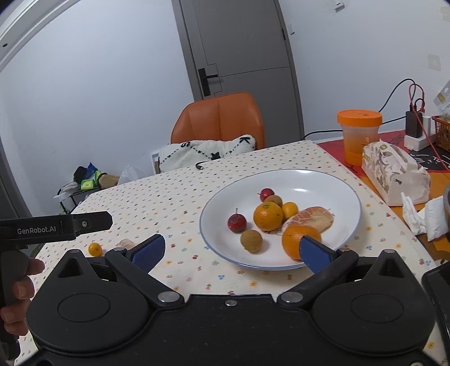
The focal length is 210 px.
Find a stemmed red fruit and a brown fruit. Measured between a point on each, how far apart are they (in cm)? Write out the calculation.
Stemmed red fruit: at (236, 223), depth ≈ 27.0 cm
Brown fruit: at (250, 238), depth ≈ 23.3 cm
Difference in the image plane ≈ 1.9 cm
Depth difference = 27.0 - 23.3 = 3.7 cm
Total distance = √(difference in the image plane² + depth difference²) = √(1.9² + 3.7²) = 4.2 cm
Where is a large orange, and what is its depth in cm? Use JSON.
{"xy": [294, 233], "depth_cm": 20.2}
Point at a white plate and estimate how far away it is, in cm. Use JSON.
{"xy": [308, 188], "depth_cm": 31.0}
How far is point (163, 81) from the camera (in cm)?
151.3
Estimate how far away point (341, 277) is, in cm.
6.8
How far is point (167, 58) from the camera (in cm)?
143.3
